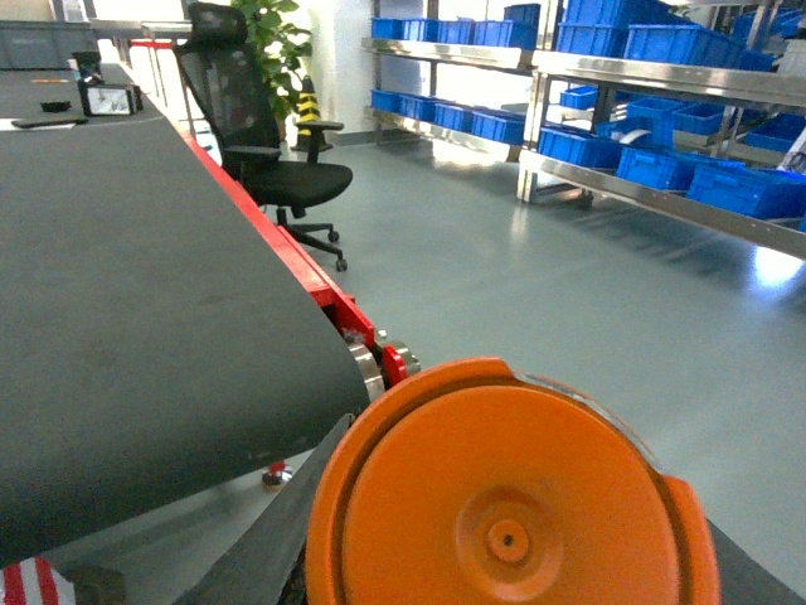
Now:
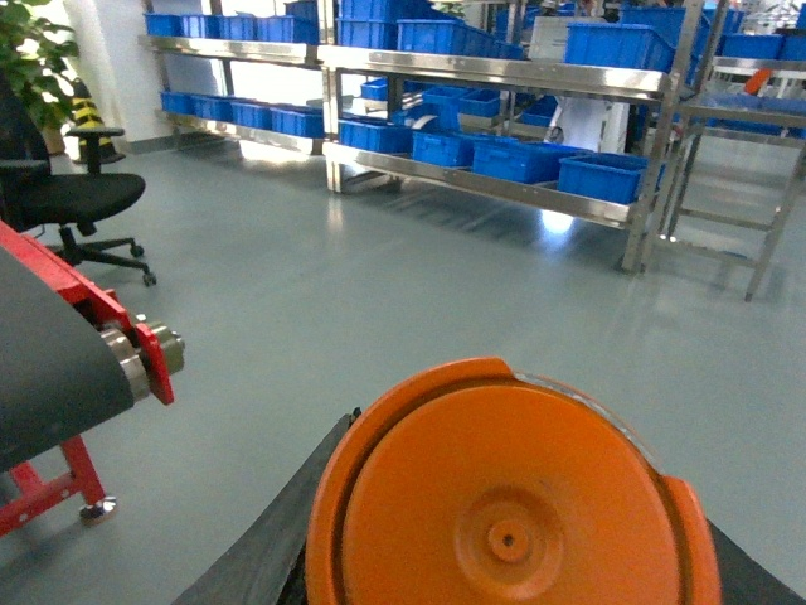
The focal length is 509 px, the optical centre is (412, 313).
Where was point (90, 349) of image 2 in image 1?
[340, 364]
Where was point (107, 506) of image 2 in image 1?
[285, 476]
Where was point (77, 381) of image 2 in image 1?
[327, 396]
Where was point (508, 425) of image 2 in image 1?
moved
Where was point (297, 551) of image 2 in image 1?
on the gripper
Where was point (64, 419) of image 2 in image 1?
[311, 433]
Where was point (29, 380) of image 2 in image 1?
[289, 388]
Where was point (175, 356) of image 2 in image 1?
hidden
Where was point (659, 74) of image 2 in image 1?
out of view
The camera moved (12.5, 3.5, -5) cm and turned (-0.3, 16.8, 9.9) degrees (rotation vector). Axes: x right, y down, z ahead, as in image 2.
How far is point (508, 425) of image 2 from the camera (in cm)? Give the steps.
In image 1: it moved, so can't triangulate
Estimated depth ≈ 6.8 cm
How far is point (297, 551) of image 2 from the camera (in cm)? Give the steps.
In image 1: it moves with the camera, so can't triangulate
Estimated depth ≈ 6.7 cm
